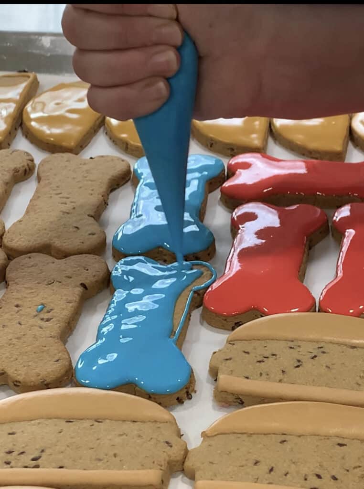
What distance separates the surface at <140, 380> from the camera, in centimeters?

50.5

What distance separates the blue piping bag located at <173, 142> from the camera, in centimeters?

52.7

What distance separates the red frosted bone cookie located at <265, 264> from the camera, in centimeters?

57.3

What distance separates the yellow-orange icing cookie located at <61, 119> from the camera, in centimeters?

71.2

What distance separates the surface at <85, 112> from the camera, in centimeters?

71.7

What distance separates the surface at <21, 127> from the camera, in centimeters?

72.4

